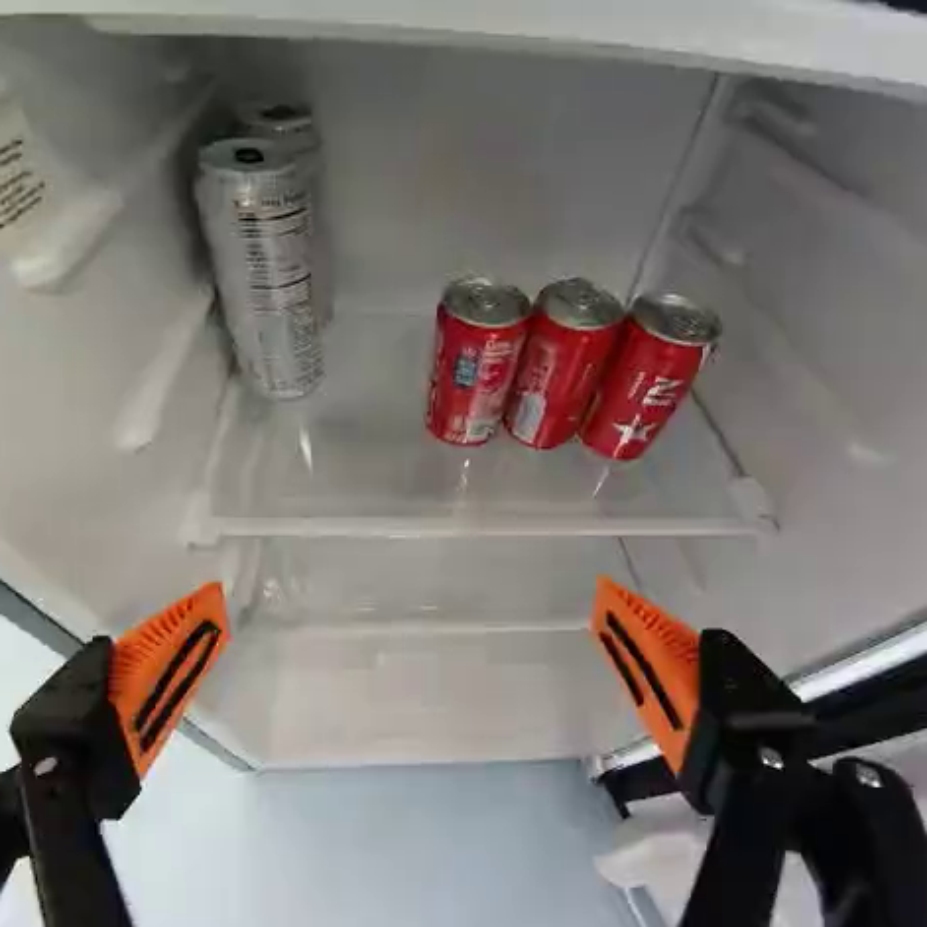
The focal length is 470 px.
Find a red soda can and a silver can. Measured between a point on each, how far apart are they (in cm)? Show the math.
Red soda can: pixel (577, 319), depth ≈ 28.2 cm
Silver can: pixel (254, 195), depth ≈ 25.8 cm
Gap across the image ≈ 19.6 cm
Depth gap = 28.2 - 25.8 = 2.4 cm
Distance = √(gap across the image² + depth gap²) = √(19.6² + 2.4²) = 19.7 cm
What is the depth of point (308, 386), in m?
0.37
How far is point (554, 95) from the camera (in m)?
0.34
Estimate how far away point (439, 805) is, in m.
0.54
